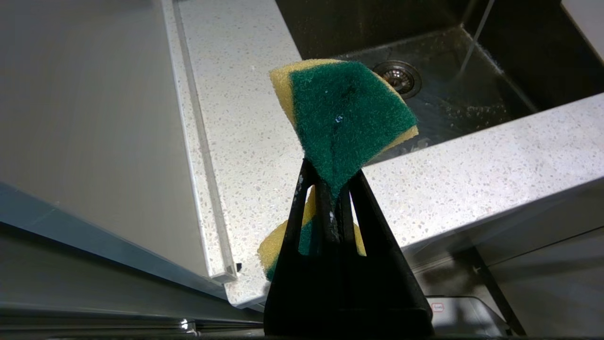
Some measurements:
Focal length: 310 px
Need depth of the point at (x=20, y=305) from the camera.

The depth is 12.3 cm.

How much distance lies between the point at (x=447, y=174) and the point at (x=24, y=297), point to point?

Looks like 35.8 cm.

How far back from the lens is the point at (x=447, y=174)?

I'd estimate 34.6 cm.

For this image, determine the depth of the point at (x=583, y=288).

Approximately 72.0 cm.

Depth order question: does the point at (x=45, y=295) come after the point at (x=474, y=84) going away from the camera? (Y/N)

N

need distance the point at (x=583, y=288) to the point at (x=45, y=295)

Best guess: 99.5 cm.

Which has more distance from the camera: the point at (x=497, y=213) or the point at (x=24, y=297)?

The point at (x=497, y=213), by depth.

